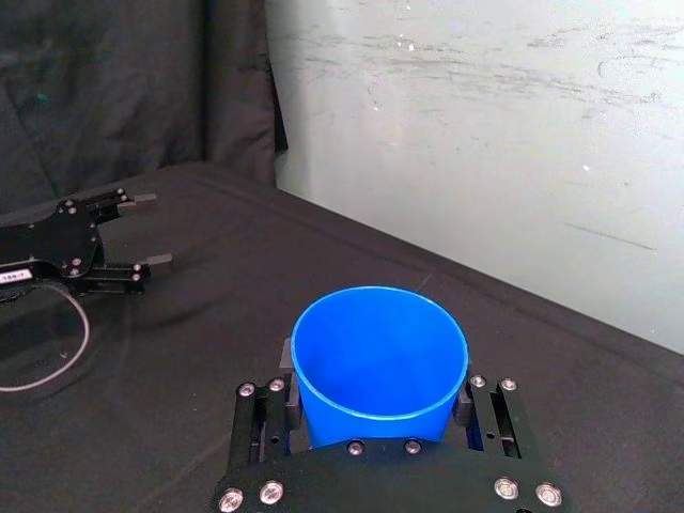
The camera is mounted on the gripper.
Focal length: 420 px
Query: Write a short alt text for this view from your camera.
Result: A robot gripper around an open blue cup, with a second gripper off to the left.
Query: How far back from the lens is point (210, 257)? Round it. Tell me briefly.
Result: Roughly 51 cm from the viewpoint.
Query: Would you say point (413, 495) is behind the blue cup @ (379, 358), depth-wise, from the camera's view? Yes or no?
Result: No
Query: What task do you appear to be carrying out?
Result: Grasping or holding a blue cup
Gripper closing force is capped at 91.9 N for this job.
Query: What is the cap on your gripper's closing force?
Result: 91.9 N
Query: how far away is point (609, 104) from the camera in this shot
Round it. Answer in a sentence.
Result: Its depth is about 53 cm.
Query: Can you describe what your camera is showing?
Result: A blue cup sits between the fingers of my black gripper over a surface covered in dark cloth, with another black gripper at the left and a scuffed pale wall or panel behind.
